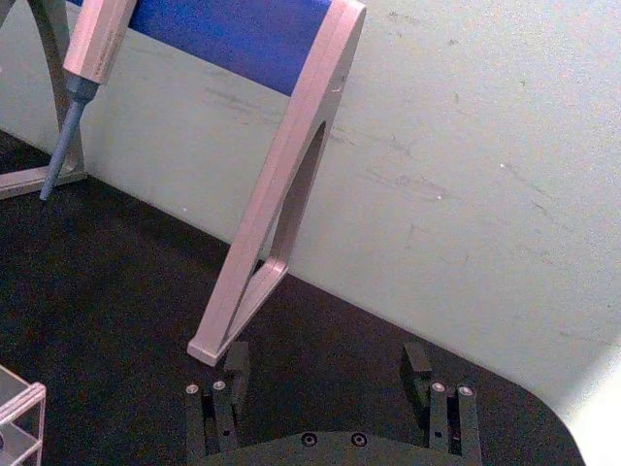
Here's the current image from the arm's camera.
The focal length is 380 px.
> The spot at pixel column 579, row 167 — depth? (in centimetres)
I'd say 34.1 centimetres.
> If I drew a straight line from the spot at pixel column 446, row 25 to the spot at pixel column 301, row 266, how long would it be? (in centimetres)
roughly 28.1 centimetres
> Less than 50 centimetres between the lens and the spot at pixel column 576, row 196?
Yep.
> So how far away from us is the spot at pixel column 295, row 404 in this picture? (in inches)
Its depth is about 11.6 inches.
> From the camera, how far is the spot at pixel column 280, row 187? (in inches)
It's roughly 10.5 inches from the lens.
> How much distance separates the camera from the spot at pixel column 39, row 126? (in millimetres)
Maybe 494 millimetres.
